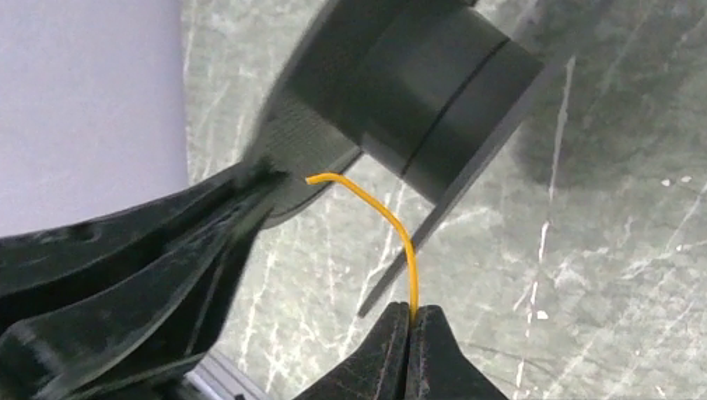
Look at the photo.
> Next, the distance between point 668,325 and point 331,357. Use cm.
35.0 cm or so.
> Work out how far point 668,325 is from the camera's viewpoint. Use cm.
31.2 cm, roughly.
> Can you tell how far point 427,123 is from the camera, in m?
I'd estimate 0.252 m.
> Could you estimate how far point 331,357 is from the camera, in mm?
I'd say 591 mm.
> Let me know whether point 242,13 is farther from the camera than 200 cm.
No
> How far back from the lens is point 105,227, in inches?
8.1 in.
